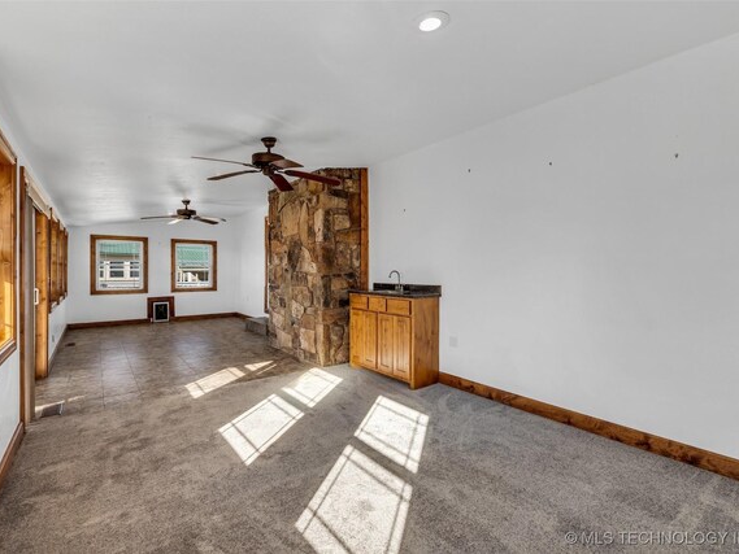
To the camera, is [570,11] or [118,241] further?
[118,241]

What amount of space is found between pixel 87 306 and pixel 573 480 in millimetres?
10223

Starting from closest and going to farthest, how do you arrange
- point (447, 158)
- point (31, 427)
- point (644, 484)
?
point (644, 484) < point (31, 427) < point (447, 158)

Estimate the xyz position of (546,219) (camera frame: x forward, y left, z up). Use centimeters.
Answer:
(345, -160, 52)

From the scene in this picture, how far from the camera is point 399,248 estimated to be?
5088mm

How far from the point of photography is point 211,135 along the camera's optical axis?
3.89 m

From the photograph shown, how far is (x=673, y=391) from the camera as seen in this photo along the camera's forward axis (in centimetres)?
266

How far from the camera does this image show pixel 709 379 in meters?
2.51

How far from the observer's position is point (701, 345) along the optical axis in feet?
8.33

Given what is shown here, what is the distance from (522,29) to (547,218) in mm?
1654

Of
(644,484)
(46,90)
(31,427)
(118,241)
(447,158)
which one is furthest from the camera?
(118,241)

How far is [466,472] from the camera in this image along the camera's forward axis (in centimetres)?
251

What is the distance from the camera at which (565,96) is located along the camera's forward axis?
325 cm

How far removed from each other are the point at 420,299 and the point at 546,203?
163 cm

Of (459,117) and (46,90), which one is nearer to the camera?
(46,90)

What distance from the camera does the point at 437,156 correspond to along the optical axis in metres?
4.51

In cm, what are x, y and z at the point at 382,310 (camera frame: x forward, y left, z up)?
(468, -16, -41)

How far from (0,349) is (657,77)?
489 centimetres

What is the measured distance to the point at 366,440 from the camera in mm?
3047

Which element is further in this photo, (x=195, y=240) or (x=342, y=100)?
(x=195, y=240)

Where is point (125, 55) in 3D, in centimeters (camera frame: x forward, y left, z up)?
(247, 149, 137)

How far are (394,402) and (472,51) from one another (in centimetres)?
308

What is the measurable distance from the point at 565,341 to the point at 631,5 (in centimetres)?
239
